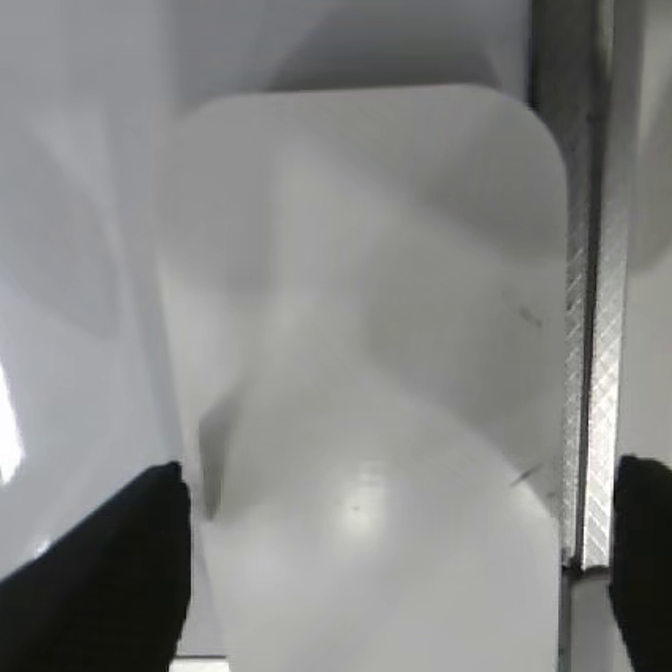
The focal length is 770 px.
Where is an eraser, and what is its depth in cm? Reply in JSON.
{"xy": [369, 426], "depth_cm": 12.0}
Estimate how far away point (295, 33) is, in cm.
13.1
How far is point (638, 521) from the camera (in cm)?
10.8
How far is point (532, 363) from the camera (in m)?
0.115
